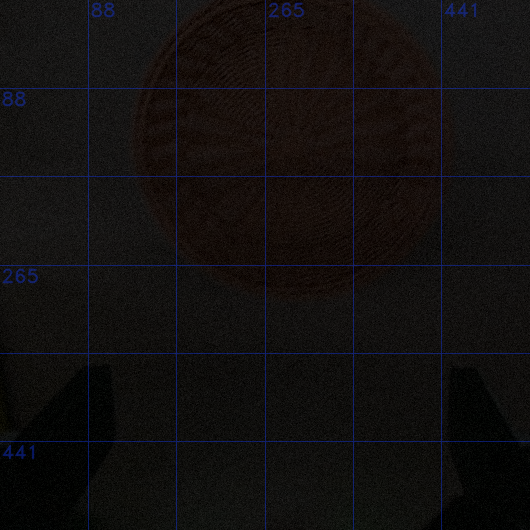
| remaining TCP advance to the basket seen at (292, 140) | 40.9 cm |
